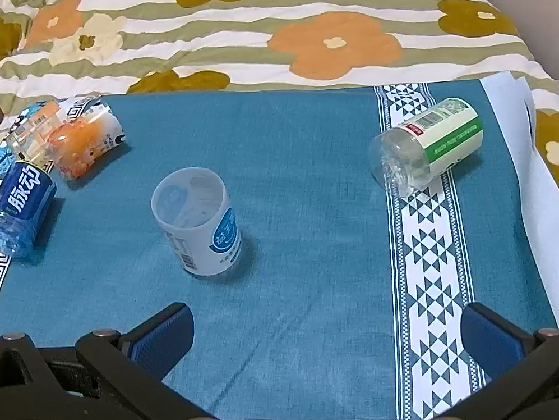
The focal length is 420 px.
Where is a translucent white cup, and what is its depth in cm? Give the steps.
Location: (191, 203)
Edges: (174, 171), (224, 270)
Size in the image = sqrt((224 - 174)^2 + (270 - 171)^2) = 111 px
True size ≈ 8.9 cm
Depth = focal length * true size / size in the image = 420 * 8.9 / 111 = 33.7 cm
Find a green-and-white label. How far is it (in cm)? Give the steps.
Location: (446, 129)
Edges: (428, 109), (461, 158)
Size in the image = sqrt((461 - 428)^2 + (158 - 109)^2) = 59 px
True size ≈ 5.6 cm
Depth = focal length * true size / size in the image = 420 * 5.6 / 59 = 39.9 cm
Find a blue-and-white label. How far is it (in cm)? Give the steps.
Location: (225, 233)
Edges: (219, 252), (233, 212)
Size in the image = sqrt((233 - 219)^2 + (252 - 212)^2) = 42 px
True size ≈ 3.3 cm
Depth = focal length * true size / size in the image = 420 * 3.3 / 42 = 33.0 cm
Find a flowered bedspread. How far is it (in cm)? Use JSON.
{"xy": [300, 21], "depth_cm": 91.6}
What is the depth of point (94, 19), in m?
1.00
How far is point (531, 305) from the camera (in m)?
0.32
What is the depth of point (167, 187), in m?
0.31
